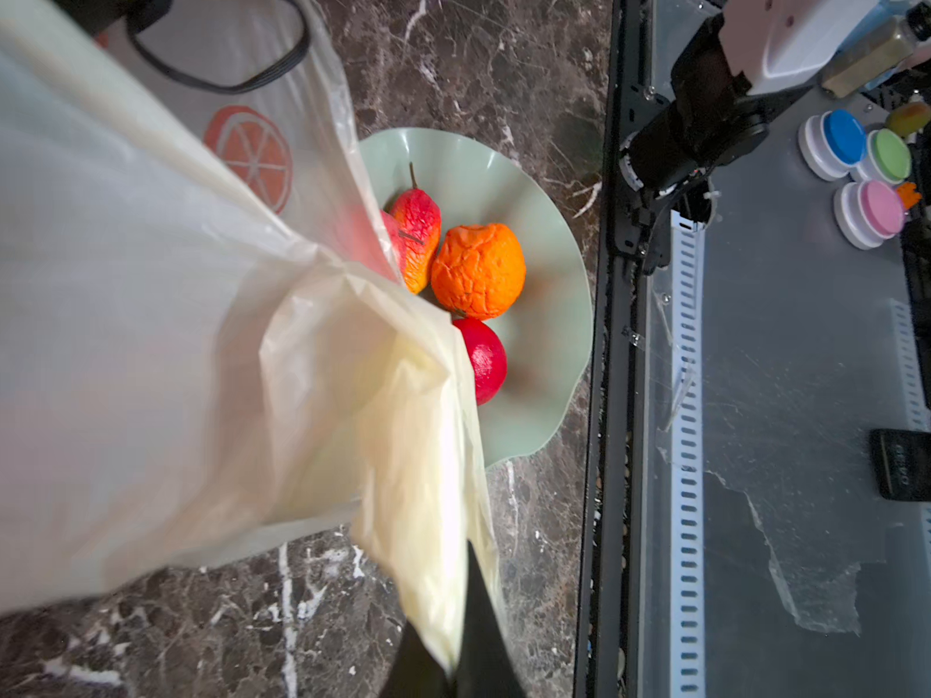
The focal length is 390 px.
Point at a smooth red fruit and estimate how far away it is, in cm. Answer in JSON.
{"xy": [483, 345], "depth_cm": 26.3}
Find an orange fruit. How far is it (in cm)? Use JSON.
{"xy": [479, 270], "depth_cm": 26.6}
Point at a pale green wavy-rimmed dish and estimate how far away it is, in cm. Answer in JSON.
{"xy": [479, 187], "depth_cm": 30.4}
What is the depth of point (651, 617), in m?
0.326
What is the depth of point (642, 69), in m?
0.454
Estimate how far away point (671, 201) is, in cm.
41.4
